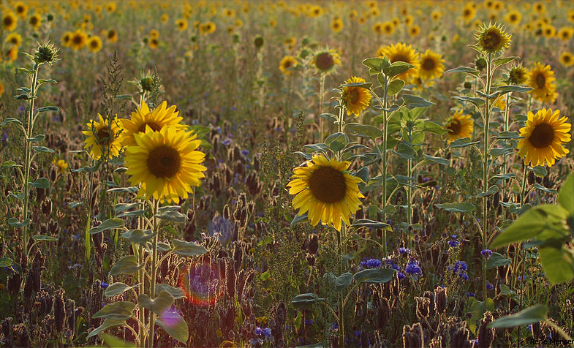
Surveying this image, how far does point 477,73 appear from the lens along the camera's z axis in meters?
3.02

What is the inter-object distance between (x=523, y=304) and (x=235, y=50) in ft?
20.8

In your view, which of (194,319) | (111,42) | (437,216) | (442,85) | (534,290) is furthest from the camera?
(111,42)

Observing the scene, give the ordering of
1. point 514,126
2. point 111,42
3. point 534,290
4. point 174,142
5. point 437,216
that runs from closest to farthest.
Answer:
point 174,142
point 534,290
point 437,216
point 514,126
point 111,42

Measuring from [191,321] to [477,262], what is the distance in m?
2.05

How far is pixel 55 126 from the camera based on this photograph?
634 centimetres

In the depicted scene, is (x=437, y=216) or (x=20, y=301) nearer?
(x=20, y=301)

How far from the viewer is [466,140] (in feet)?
10.5

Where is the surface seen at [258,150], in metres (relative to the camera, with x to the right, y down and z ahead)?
(-0.28, -0.23, 5.21)

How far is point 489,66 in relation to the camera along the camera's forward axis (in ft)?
9.92

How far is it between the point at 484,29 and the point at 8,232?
11.0 ft

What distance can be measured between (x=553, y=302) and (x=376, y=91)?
14.5ft

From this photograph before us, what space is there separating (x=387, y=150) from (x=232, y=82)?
407cm

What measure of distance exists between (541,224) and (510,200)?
201 cm

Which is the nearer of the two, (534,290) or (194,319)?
(194,319)

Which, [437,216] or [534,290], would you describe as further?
[437,216]

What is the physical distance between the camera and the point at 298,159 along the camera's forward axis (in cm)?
340

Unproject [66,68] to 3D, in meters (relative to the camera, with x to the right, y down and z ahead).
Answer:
(-3.85, -1.85, 9.25)

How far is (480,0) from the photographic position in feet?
73.0

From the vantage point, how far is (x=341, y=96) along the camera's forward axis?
3.03 metres

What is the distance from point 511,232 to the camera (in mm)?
1613

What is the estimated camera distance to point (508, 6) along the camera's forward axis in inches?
625

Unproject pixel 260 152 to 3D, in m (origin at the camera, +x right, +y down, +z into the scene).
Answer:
(-0.25, -0.21, 5.04)
